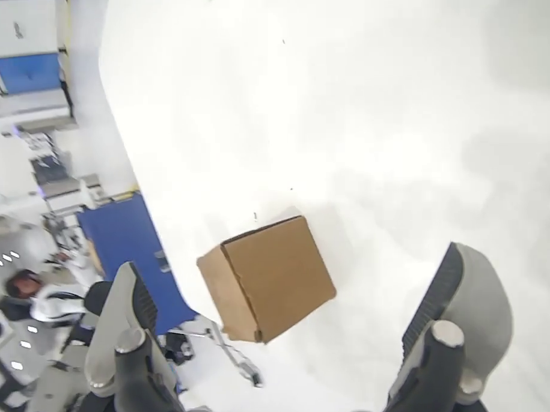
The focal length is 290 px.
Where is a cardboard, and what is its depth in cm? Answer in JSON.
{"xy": [266, 277], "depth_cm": 23.0}
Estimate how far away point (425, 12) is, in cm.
13.8
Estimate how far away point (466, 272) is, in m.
0.082
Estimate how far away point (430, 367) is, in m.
0.067
